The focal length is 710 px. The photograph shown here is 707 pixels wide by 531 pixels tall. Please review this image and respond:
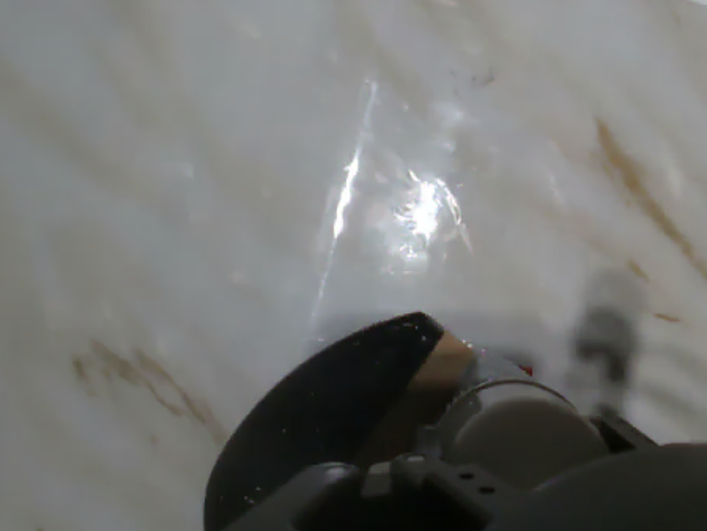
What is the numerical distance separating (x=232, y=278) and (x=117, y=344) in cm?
5.7

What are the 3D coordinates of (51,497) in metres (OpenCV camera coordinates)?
(-0.129, 0.099, 0.315)

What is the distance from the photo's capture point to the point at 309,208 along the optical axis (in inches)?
12.16

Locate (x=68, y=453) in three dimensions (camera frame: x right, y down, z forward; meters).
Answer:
(-0.122, 0.080, 0.314)

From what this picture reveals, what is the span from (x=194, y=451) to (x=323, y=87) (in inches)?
6.54

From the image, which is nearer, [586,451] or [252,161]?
[586,451]

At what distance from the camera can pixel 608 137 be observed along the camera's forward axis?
303mm

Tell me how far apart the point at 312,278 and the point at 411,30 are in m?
0.115

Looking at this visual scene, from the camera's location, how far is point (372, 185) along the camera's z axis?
30.8 cm

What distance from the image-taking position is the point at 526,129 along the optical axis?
305mm

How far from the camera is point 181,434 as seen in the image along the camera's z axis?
1.023 feet

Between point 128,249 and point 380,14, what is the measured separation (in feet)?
0.484

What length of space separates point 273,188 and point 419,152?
65mm

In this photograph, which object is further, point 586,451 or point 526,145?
point 526,145

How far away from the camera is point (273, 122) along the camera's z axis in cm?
30.9

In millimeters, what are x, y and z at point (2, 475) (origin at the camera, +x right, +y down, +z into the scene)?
(-150, 90, 316)

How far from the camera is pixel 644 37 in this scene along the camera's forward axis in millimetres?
303

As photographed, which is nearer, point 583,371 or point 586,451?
point 586,451

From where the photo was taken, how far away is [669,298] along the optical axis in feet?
0.991

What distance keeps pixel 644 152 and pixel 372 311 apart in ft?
0.448

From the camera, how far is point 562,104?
30.4 cm
